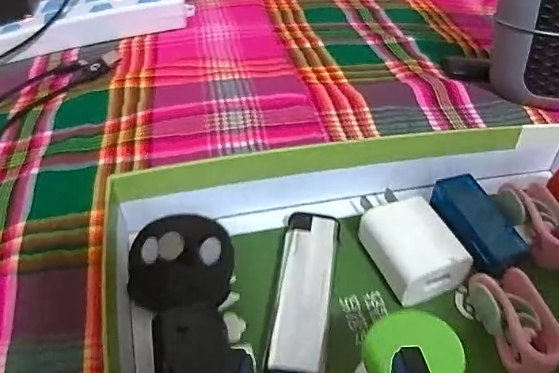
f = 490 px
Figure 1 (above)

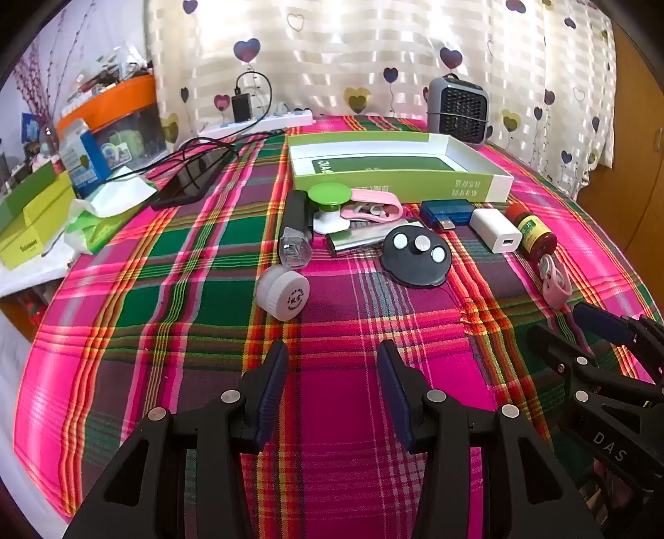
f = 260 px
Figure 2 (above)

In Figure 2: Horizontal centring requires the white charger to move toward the left.
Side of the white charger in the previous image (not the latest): right.
